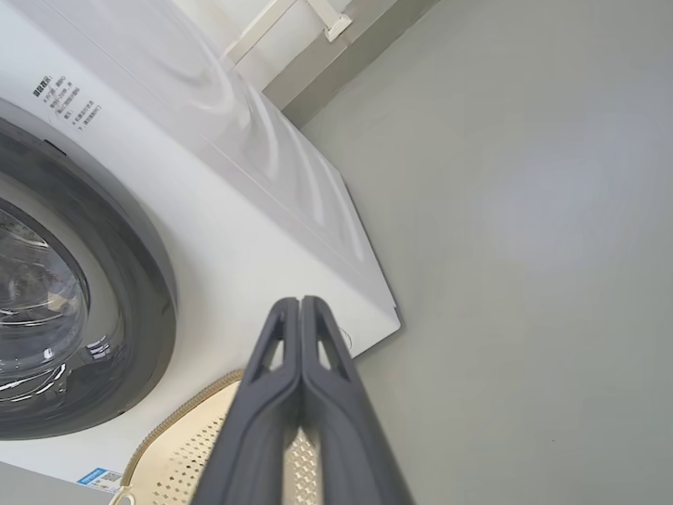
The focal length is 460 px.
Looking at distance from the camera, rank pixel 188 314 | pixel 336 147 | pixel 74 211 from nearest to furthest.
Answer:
pixel 74 211, pixel 188 314, pixel 336 147

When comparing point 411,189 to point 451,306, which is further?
point 411,189

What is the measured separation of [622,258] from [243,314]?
401 millimetres

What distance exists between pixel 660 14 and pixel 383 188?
448 mm

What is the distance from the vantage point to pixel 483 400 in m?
0.500

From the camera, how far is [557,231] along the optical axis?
1.817ft

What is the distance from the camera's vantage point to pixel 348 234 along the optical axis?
0.631 metres

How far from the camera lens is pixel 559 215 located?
0.563 m

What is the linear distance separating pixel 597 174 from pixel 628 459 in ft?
1.039

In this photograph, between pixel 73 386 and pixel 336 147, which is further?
pixel 336 147

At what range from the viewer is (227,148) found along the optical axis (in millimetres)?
456

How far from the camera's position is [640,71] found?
599mm

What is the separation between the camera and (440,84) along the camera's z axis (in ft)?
2.919

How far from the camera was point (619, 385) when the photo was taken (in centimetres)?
42.9

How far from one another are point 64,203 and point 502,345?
458mm

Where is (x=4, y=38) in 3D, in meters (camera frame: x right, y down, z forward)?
(-0.240, -0.156, 0.295)

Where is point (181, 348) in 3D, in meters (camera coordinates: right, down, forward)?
(-0.187, 0.117, 0.536)

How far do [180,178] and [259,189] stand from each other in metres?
0.089

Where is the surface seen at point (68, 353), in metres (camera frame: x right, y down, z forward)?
(-0.312, 0.119, 0.501)

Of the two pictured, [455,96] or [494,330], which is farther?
[455,96]

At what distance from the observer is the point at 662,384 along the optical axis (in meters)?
0.410

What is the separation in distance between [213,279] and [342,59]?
80.9 cm

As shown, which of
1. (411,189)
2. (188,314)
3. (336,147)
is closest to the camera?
(188,314)
